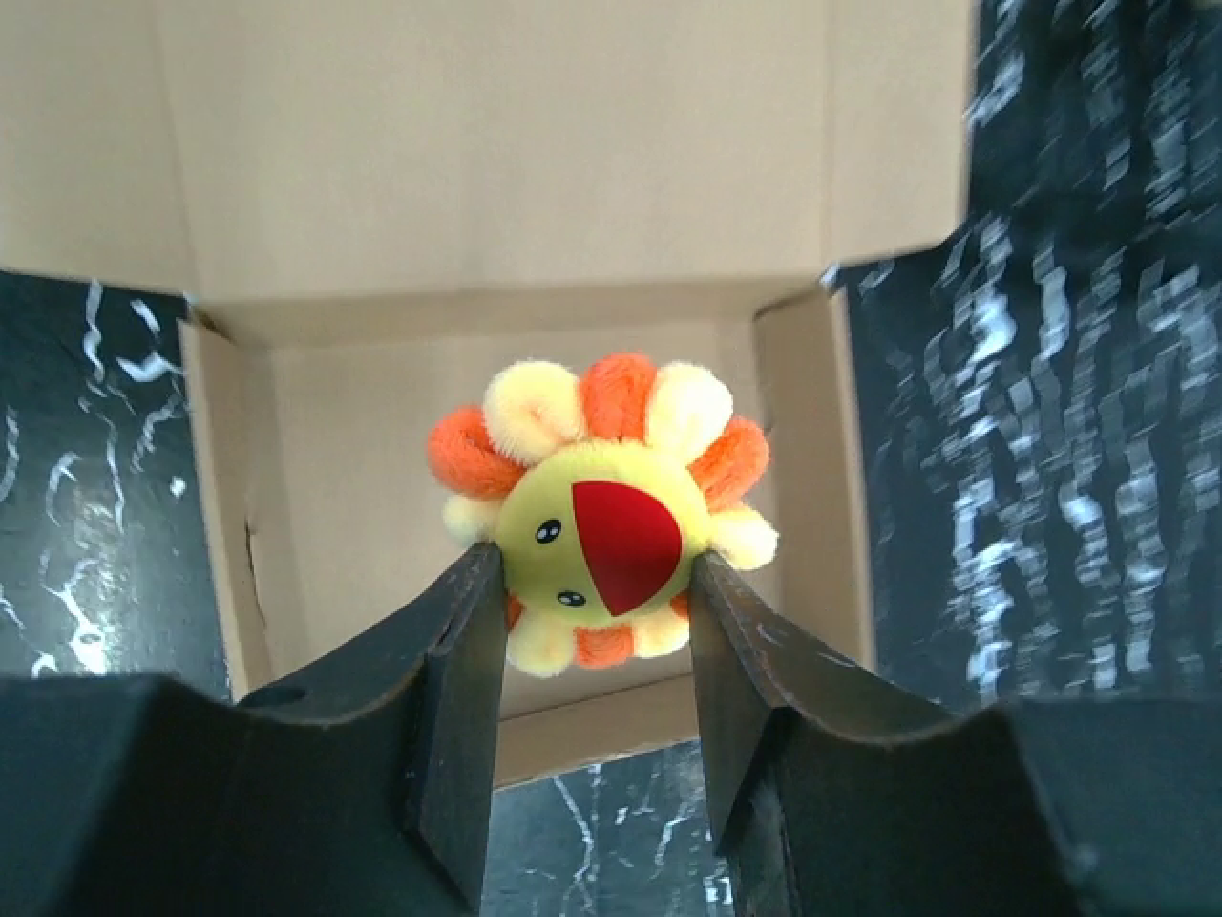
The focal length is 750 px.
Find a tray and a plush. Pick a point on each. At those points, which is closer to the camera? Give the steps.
Tray: pixel (365, 449), depth ≈ 31.9 cm
Plush: pixel (602, 533), depth ≈ 13.5 cm
Compare the depths: 13.5 < 31.9
Closer: plush
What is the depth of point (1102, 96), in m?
0.48
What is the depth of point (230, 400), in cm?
27.8
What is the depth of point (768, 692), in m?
0.08
